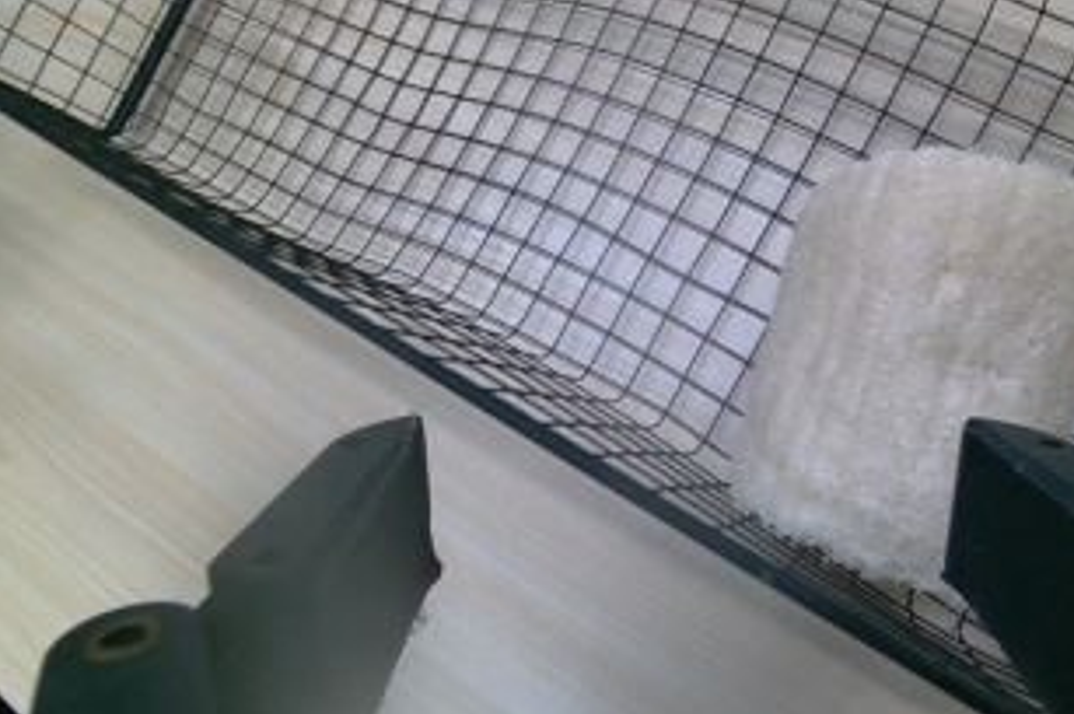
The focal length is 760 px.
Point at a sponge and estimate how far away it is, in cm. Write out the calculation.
Position in the image: (963, 257)
Edges: (852, 566), (998, 161)
Apparent size = √((998 − 852)² + (566 − 161)²) = 431 px
Actual size ≈ 7.5 cm
Distance from the camera = focal length × actual size ÷ apparent size = 760 × 7.5 ÷ 431 = 13.2 cm
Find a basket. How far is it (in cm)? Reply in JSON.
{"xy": [512, 173], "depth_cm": 24.0}
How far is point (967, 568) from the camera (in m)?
0.093
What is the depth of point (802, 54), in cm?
21.3
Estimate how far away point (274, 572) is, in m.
0.065
